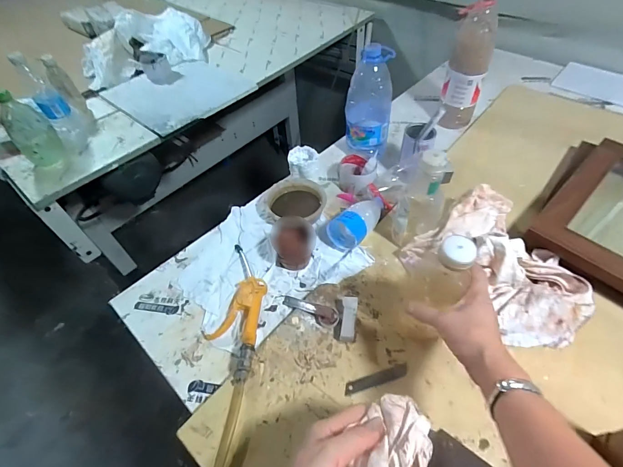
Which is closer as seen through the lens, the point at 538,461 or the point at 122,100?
the point at 538,461

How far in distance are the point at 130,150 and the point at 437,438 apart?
909 mm

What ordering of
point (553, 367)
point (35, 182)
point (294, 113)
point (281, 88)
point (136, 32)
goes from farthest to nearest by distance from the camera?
point (294, 113), point (281, 88), point (136, 32), point (35, 182), point (553, 367)

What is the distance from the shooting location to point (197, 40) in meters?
1.249

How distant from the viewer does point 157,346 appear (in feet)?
1.831

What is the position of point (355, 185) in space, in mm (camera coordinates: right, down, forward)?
(98, -106, 748)

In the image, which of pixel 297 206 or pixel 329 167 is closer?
pixel 297 206

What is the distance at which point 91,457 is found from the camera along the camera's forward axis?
1271mm

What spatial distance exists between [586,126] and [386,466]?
3.163 feet

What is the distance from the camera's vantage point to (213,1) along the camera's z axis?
1.583m

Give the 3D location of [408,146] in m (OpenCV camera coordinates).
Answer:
(0.202, -0.181, 0.708)

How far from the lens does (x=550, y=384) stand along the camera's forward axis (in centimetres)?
49.2

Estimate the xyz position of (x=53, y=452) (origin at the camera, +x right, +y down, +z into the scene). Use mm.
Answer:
(-936, 795, 1229)

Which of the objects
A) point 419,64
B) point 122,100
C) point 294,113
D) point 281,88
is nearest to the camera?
point 122,100

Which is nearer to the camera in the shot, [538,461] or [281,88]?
[538,461]

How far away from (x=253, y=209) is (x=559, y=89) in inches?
38.34

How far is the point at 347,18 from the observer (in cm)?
136.9

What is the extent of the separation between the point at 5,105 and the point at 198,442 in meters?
0.818

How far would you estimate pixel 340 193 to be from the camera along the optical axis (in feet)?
2.486

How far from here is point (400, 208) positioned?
575mm

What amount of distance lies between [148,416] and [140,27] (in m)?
1.516

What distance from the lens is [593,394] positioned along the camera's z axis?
0.484 meters

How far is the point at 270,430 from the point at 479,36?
86.0 cm
